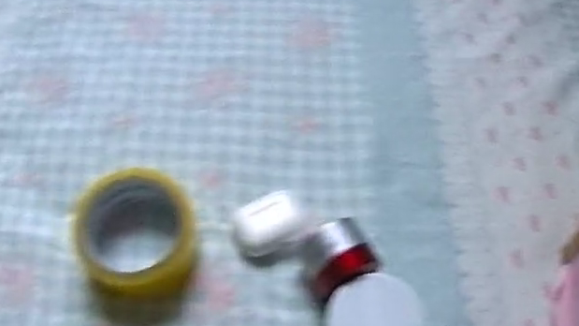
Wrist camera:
**Compared with the yellow tape roll, is the small white case located at 267,225 on the right or the left in the picture?**
right

**State whether the red-and-silver cap located at 342,260 lies to the right or left of the yellow tape roll as seen in the image.**
right

**Looking at this image, is the small white case located at 267,225 narrow enough for a gripper whose fingers open to 11 cm? Return a boolean.**
true

